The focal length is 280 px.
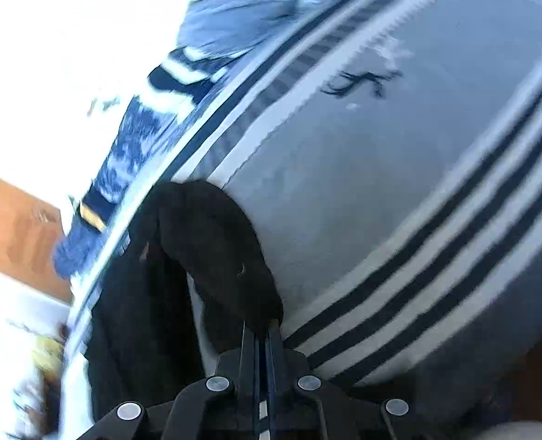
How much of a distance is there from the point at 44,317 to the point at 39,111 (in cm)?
182.6

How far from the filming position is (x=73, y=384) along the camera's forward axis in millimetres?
534

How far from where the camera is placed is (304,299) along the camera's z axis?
213 millimetres

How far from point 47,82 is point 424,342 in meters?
2.23

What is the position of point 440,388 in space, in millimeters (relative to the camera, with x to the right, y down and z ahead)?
(101, 93, 121)

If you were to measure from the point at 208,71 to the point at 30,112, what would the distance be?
5.246 ft

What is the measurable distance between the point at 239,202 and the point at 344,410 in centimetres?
29.6

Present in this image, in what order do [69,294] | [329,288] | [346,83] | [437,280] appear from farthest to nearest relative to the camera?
[69,294] → [346,83] → [329,288] → [437,280]

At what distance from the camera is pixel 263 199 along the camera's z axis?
1.031 feet

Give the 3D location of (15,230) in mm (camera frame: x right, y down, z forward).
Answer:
(-2123, 14, 1653)

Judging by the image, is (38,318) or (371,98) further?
(38,318)

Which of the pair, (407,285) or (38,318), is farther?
(38,318)

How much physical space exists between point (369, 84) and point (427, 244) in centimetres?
21.1

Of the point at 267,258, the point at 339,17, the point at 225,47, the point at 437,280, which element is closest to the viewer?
the point at 437,280

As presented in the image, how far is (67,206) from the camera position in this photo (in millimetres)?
1267

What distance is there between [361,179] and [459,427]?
20.0 centimetres

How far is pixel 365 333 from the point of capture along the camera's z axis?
167 mm

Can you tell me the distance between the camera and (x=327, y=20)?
0.49 metres

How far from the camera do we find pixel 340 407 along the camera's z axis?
6.3cm

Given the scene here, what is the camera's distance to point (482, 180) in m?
0.16

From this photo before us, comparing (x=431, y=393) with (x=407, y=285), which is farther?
(x=407, y=285)

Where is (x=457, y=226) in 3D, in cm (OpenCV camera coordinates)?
(12.3, 0.1, 15.8)

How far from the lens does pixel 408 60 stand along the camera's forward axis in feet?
0.86
